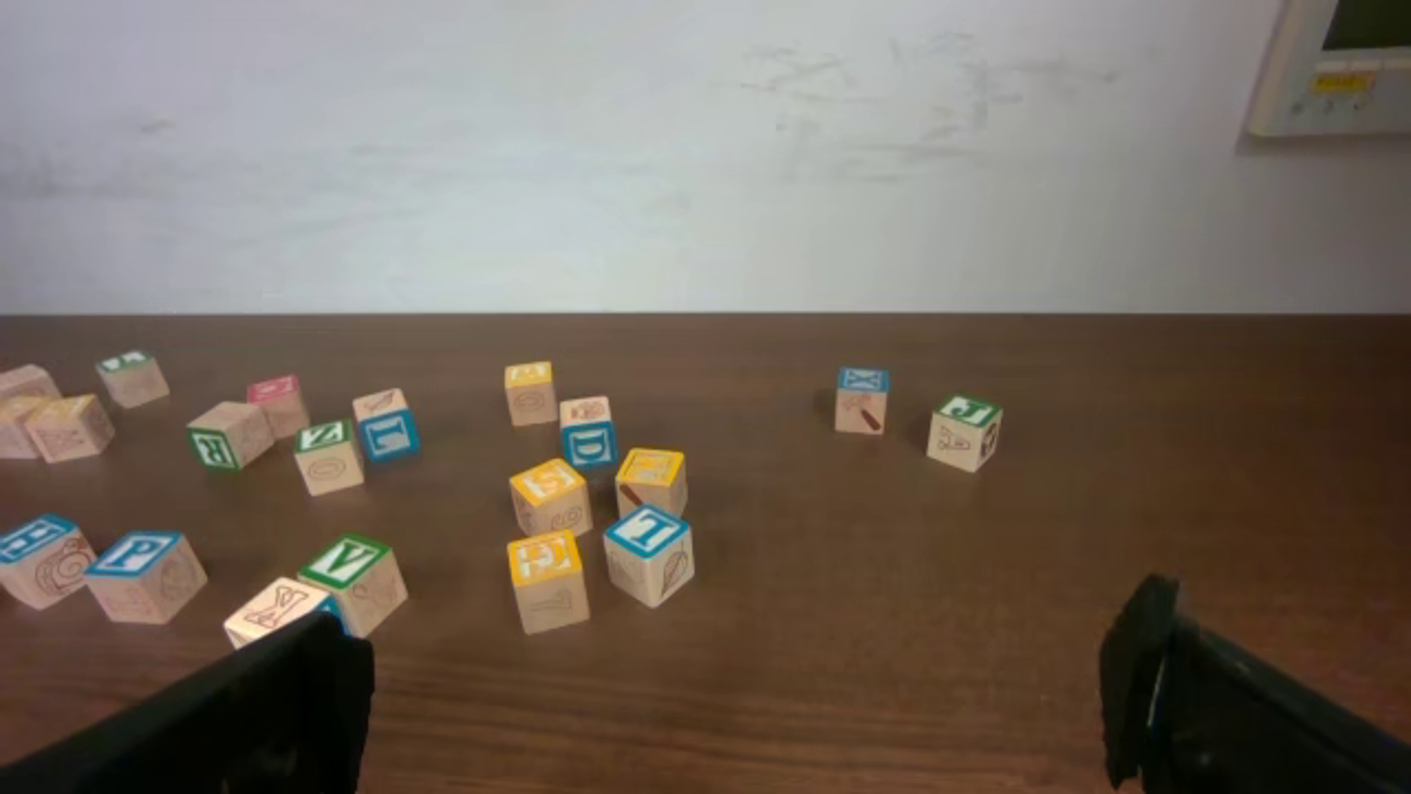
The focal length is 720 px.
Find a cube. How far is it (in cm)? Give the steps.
Position in the image: (144, 574)
Edges: (119, 543), (175, 611)
Size in pixels = √((175 − 119)² + (611 − 543)²) = 88 px
Physical size ≈ 4.2 cm
Distance from the camera = focal length × physical size / size in pixels = 720 × 4.2 / 88 = 34.4 cm
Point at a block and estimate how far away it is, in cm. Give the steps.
Position in the image: (545, 563)
Edges: (537, 536), (559, 626)
Size in pixels = √((559 − 537)² + (626 − 536)²) = 93 px
Physical size ≈ 4.1 cm
Distance from the camera = focal length × physical size / size in pixels = 720 × 4.1 / 93 = 31.7 cm
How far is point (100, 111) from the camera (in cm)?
59.8
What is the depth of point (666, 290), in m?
0.628
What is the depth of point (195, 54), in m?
0.567
